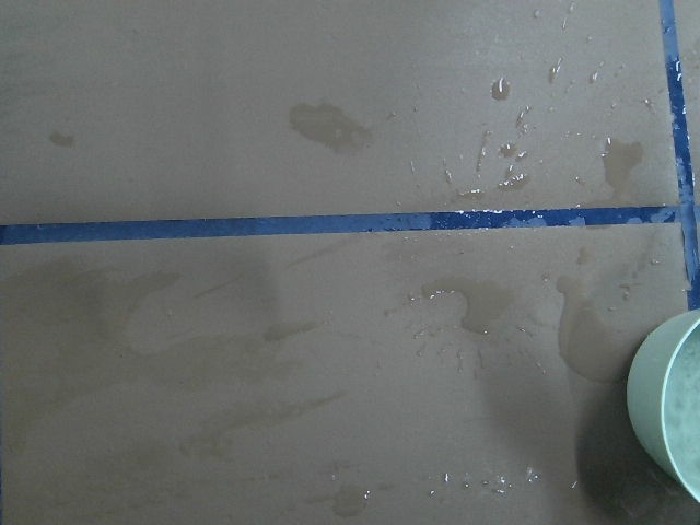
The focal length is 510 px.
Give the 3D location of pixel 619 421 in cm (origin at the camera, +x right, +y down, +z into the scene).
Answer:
(15.7, 9.1, 29.7)

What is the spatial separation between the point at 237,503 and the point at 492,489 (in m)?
0.14

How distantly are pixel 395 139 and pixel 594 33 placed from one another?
0.14 meters

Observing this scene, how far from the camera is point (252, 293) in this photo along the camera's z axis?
27.6 centimetres

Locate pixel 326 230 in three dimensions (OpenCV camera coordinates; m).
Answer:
(-0.013, -0.020, 0.283)

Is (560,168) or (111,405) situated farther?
(560,168)

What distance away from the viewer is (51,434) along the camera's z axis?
26.0cm

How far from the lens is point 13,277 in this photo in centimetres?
26.2

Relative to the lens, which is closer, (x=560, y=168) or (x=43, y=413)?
(x=43, y=413)

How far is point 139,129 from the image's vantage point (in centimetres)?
27.4

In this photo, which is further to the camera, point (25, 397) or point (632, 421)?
point (632, 421)

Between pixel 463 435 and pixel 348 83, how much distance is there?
209 mm

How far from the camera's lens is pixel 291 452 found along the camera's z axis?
0.27m

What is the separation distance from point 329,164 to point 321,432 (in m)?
0.15

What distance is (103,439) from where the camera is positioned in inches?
10.36

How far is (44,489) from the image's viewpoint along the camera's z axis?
0.26 m

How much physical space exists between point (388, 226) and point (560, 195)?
0.346 feet

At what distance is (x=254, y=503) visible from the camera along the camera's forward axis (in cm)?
27.0

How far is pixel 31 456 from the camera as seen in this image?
0.26 meters

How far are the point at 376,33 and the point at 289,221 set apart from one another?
0.12 m

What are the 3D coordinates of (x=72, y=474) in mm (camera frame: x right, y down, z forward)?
(-143, 107, 260)
